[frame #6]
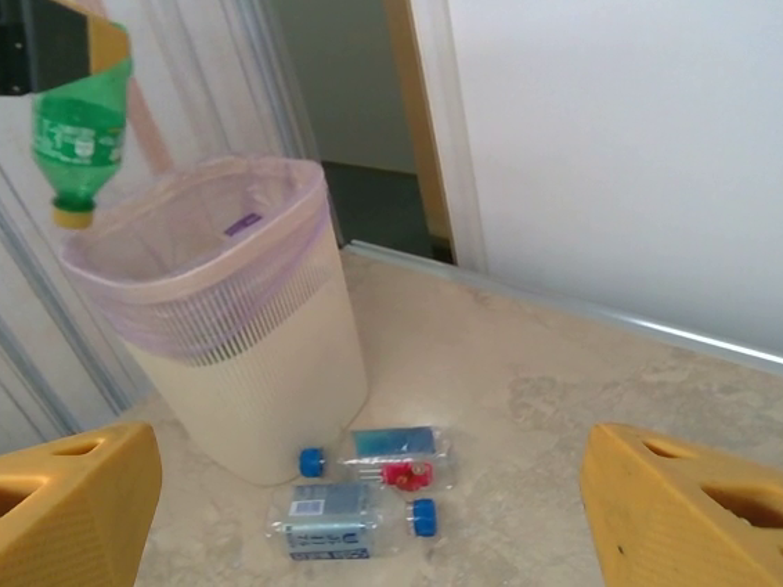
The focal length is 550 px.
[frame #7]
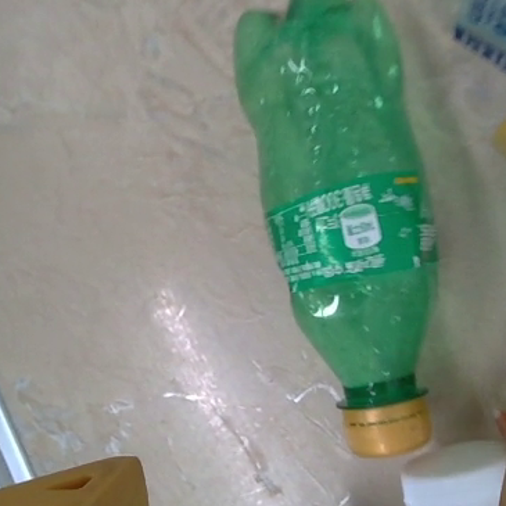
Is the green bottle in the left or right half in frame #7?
right
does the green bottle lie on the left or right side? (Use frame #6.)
left
